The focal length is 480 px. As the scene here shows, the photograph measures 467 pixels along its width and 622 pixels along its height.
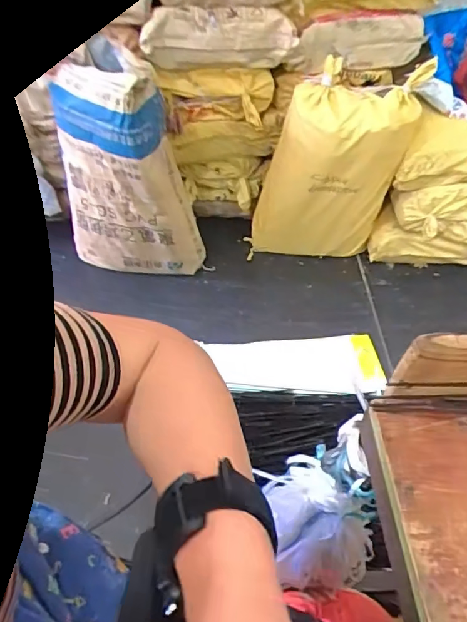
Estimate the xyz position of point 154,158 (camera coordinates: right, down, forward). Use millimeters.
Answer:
(-228, -439, 1379)

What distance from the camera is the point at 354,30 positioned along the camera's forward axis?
1.53 m

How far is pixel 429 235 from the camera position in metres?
1.69

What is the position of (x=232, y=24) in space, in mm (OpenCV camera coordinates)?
(-3, -865, 1443)

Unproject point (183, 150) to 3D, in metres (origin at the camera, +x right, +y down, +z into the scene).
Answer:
(-0.180, -0.574, 1.712)

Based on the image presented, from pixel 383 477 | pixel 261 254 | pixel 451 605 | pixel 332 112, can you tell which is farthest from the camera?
pixel 261 254

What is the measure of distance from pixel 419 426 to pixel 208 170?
1.49 metres

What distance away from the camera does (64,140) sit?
1.44m

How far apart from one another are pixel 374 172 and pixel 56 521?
133.0 centimetres

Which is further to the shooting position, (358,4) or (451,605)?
(358,4)

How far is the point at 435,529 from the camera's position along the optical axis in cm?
38.8

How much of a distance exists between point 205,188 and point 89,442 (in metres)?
1.04

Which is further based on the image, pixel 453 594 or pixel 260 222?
pixel 260 222

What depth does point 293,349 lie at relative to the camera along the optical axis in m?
1.57

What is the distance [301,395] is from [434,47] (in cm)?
132.9

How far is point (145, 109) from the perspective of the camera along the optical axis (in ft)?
4.23

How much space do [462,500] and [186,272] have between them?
1.38 meters

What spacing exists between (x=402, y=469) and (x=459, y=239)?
1496 mm

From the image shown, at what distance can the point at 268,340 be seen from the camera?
1.54 meters

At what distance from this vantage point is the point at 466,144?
4.984ft

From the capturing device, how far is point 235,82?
1554 millimetres

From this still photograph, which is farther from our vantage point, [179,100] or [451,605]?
[179,100]

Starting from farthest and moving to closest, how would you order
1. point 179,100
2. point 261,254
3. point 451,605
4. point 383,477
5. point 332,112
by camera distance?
1. point 261,254
2. point 179,100
3. point 332,112
4. point 383,477
5. point 451,605
